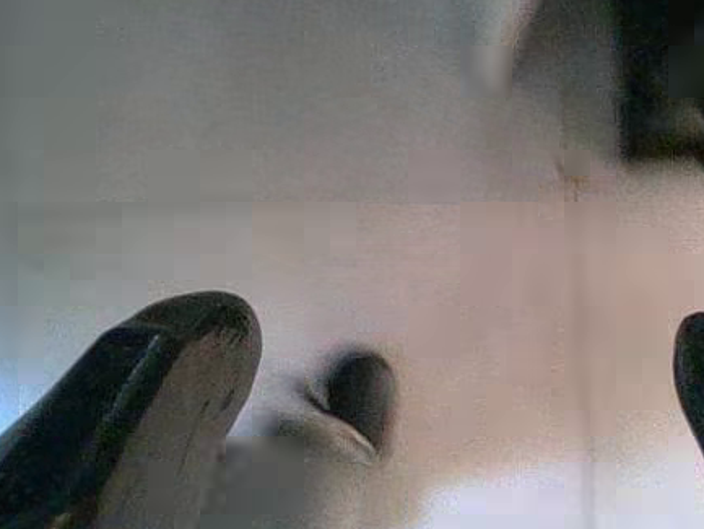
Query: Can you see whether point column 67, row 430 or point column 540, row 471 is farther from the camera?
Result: point column 540, row 471
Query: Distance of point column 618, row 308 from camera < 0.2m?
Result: No.
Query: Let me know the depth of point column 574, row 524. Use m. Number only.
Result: 0.598
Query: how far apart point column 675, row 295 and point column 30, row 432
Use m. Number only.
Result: 0.620
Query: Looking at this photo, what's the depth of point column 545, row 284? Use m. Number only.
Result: 0.605
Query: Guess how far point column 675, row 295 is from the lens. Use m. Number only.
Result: 0.589
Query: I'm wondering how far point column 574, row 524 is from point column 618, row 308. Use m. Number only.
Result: 0.207
